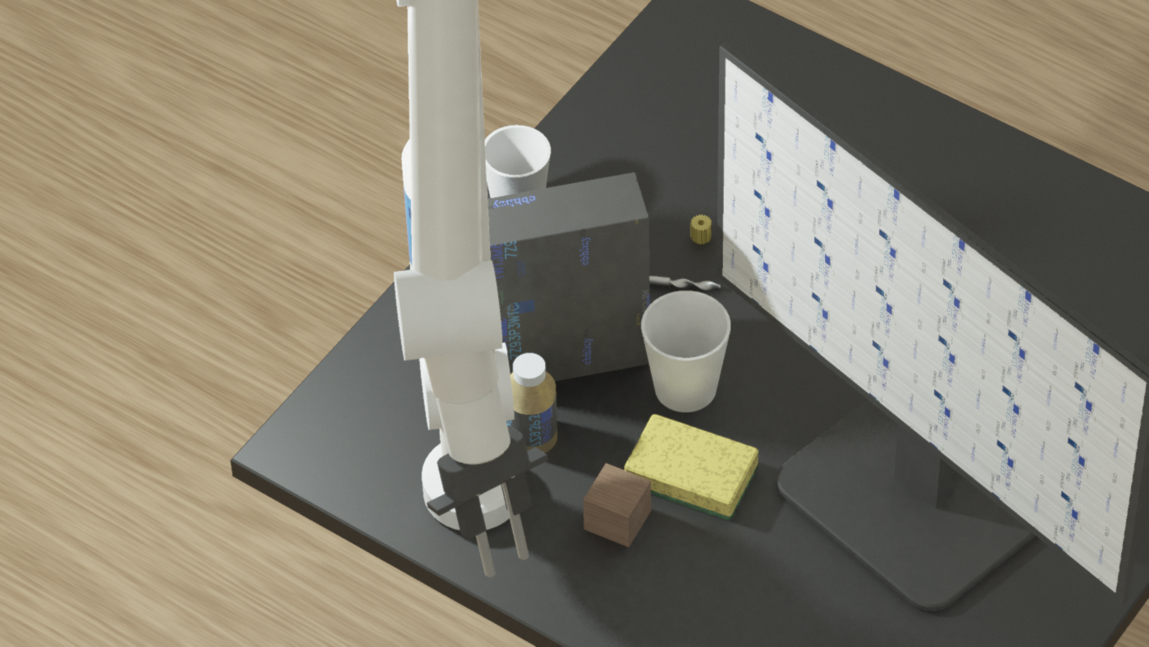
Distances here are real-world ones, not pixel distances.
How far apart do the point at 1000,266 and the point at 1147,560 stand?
1.492 ft

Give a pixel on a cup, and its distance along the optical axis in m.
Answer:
(685,347), 3.944 m

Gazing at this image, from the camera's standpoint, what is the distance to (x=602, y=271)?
383.9 centimetres

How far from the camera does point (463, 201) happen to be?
323.4cm

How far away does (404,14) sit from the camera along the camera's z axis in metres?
5.090

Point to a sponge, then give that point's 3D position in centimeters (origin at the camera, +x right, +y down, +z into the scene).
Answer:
(693, 466), at (11.3, 13.5, 384.9)

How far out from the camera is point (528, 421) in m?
3.855

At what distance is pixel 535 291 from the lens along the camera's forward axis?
12.596ft

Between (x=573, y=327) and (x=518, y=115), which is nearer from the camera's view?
(x=573, y=327)

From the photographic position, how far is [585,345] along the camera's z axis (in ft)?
12.858

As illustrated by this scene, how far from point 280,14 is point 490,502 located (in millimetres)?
1419

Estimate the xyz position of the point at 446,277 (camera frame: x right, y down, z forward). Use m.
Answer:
(-0.102, -0.036, 3.228)

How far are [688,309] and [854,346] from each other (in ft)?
0.701

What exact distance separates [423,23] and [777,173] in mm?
552

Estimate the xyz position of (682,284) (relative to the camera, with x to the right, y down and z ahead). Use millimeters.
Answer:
(106, -38, 4018)

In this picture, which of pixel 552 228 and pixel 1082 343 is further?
pixel 552 228

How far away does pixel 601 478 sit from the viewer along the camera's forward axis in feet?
12.531

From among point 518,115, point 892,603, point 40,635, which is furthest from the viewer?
point 518,115

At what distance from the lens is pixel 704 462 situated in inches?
151.65
